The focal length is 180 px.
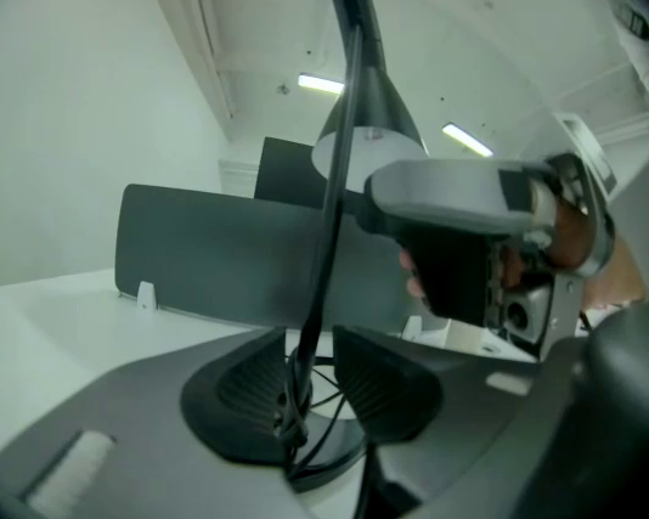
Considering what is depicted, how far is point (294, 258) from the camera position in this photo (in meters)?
0.346

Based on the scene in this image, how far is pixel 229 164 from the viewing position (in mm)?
2440

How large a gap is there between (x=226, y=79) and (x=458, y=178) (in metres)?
3.541

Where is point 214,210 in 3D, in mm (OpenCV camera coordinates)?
(-207, -90, 300)

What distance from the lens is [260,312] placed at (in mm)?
349

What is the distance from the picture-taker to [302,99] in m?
2.369

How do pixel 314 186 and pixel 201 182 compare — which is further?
pixel 201 182

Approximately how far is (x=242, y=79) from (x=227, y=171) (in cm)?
156.6

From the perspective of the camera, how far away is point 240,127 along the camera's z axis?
2.619 meters

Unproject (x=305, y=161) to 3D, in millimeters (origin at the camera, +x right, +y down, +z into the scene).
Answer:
(-49, -278, 472)

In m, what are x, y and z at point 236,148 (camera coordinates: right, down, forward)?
(-1.534, -1.955, 2.668)

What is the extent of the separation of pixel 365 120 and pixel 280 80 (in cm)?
325.0

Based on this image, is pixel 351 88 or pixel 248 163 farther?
pixel 248 163

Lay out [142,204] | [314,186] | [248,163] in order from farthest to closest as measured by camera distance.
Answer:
[248,163] > [314,186] > [142,204]

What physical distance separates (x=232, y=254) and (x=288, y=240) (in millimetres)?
111

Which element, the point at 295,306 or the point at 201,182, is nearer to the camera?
the point at 295,306

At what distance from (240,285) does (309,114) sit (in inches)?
141.01

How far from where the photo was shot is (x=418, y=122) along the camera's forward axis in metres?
2.713

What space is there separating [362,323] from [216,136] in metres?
3.054

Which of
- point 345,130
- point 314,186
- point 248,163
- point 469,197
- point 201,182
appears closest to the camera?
point 469,197

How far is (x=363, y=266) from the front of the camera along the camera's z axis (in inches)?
14.85

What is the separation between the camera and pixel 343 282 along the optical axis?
0.374 meters

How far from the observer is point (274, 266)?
340mm
